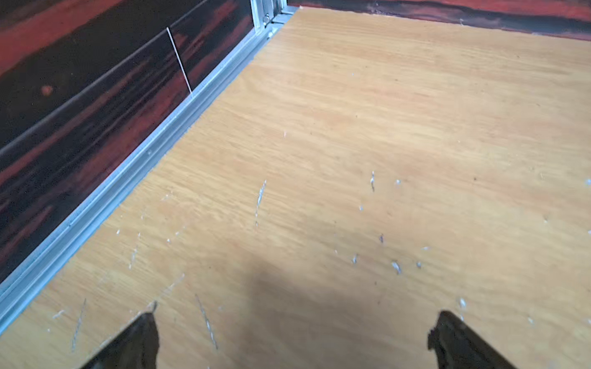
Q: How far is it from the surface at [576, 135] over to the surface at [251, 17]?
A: 37.9cm.
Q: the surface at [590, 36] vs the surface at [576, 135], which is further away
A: The surface at [590, 36].
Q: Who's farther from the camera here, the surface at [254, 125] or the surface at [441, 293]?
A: The surface at [254, 125].
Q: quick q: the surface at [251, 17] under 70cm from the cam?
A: Yep.
